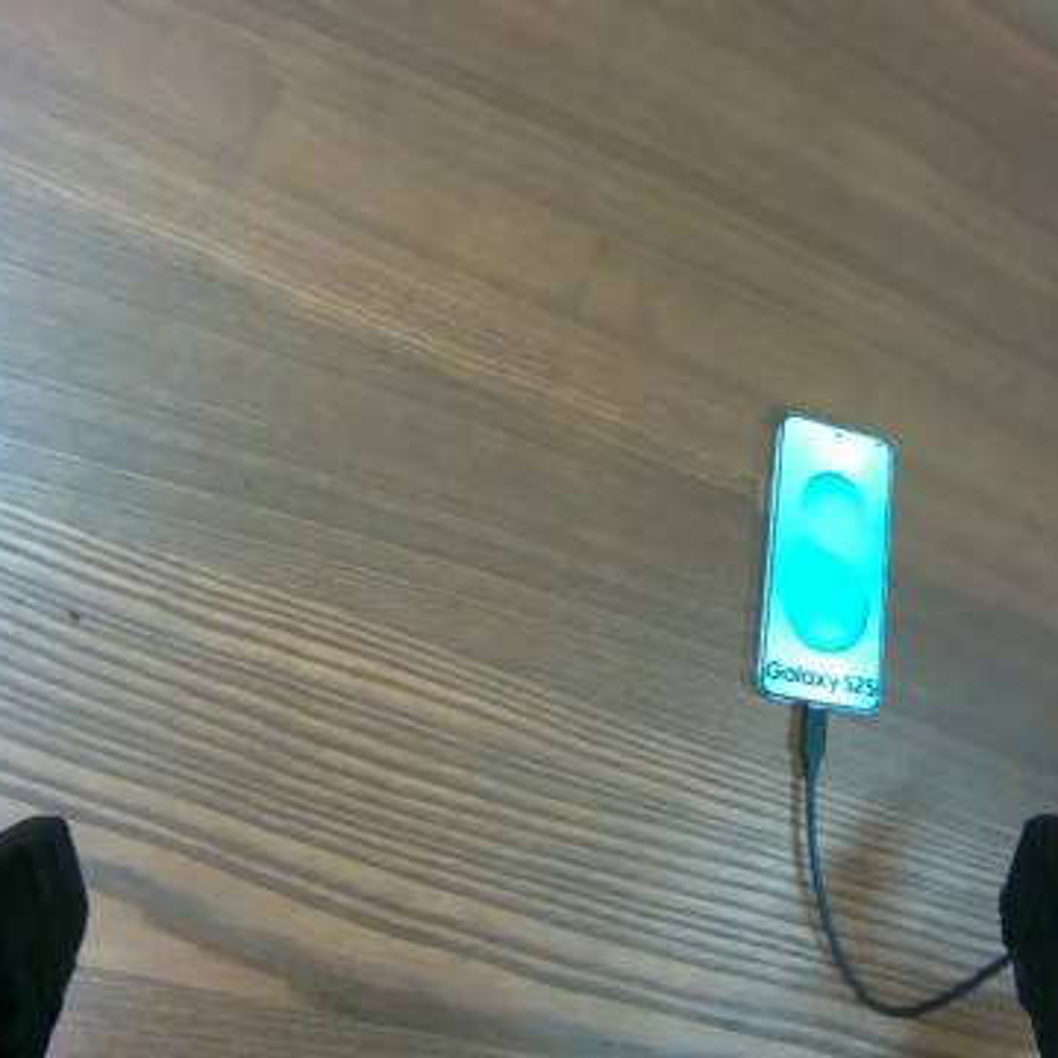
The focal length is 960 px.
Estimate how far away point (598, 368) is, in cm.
46.1
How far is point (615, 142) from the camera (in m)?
0.488
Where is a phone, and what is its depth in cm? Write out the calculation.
Location: (833, 465)
Opposite edges: (818, 705), (835, 426)
Apparent size = √((835 − 818)² + (705 − 426)²) = 280 px
Physical size ≈ 14.4 cm
Depth = focal length × physical size ÷ apparent size = 960 × 14.4 ÷ 280 = 49.4 cm
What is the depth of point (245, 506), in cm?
39.1
